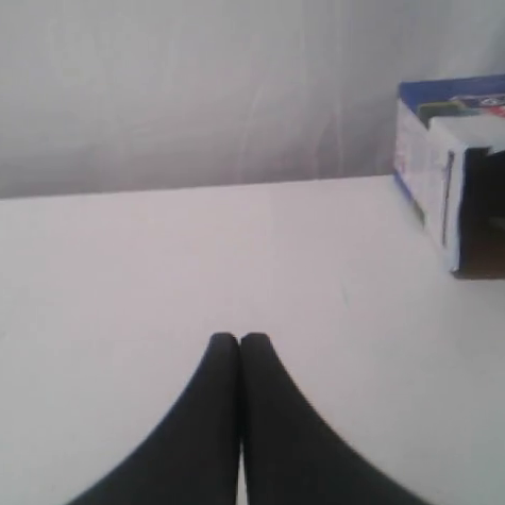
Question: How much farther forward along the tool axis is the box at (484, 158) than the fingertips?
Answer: Around 0.355 m

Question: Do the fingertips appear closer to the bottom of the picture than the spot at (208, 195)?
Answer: Yes

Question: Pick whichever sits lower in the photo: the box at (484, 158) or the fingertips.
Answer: The fingertips

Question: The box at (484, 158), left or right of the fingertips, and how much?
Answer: Right 0.220 m

